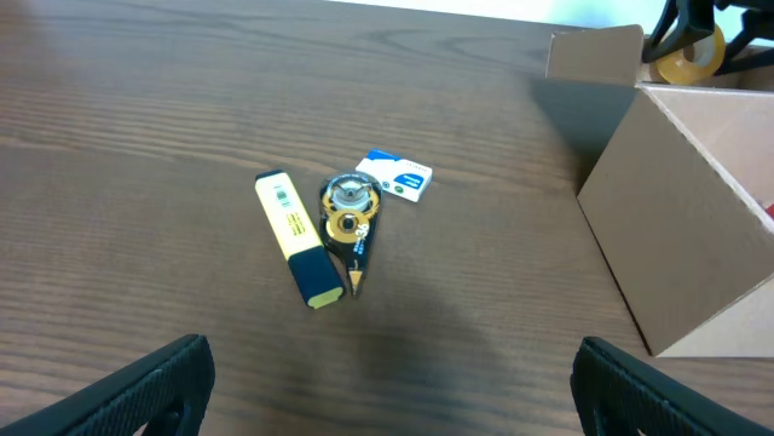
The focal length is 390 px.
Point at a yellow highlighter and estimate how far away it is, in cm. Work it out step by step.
Pixel: (318, 280)
Edge pixels: (280, 246), (315, 229)
Size in pixels = √((315 − 280)² + (246 − 229)²) = 39 px
Physical size ≈ 2.4 cm
Distance from the camera = focal length × physical size / size in pixels = 390 × 2.4 / 39 = 24.0 cm
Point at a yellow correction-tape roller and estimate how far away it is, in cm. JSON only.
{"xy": [705, 56], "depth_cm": 29.2}
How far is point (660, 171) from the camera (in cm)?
21.8
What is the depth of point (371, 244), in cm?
27.3
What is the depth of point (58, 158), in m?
0.305
